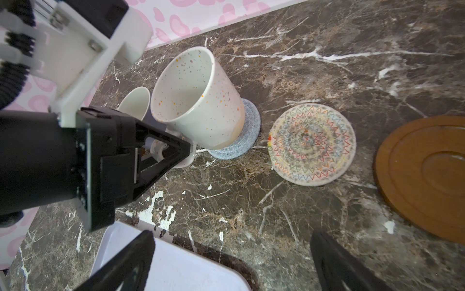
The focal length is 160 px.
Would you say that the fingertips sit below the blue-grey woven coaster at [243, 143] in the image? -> Yes.
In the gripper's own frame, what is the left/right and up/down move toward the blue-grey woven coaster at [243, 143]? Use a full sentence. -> Aligning the claw with the blue-grey woven coaster at [243, 143] in gripper coordinates takes 0.9 inches to the right and 1.0 inches down.
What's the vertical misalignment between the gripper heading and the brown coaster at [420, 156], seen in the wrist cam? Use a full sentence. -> In the gripper's frame, the brown coaster at [420, 156] sits relative to its pointing line, up or down, at 0.2 inches up.
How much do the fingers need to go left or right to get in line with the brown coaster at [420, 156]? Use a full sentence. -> Laterally, the brown coaster at [420, 156] lies away from the gripper tips by 7.5 inches to the right.
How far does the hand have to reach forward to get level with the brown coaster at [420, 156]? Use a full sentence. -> The remaining forward travel before the fingers are even with the brown coaster at [420, 156] is 3.0 inches.
